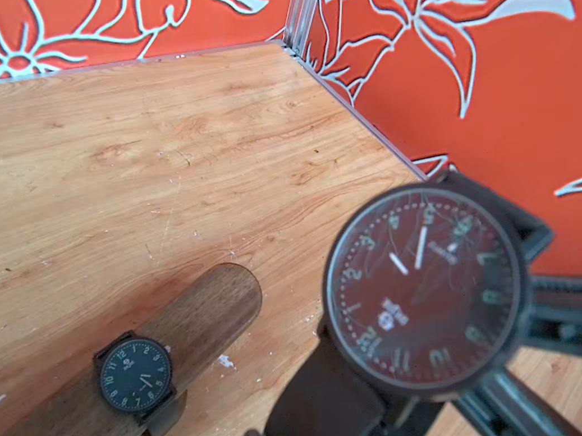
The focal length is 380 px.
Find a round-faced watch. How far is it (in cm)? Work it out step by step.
Position in the image: (134, 361)
Edges: (112, 343), (158, 405)
Span in the image = sqrt((158 - 112)^2 + (405 - 343)^2) = 77 px
True span ≈ 4.2 cm
Distance from the camera = focal length * true span / span in the image = 380 * 4.2 / 77 = 20.7 cm
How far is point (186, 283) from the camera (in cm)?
31.2
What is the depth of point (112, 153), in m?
0.380
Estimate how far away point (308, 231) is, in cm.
34.8
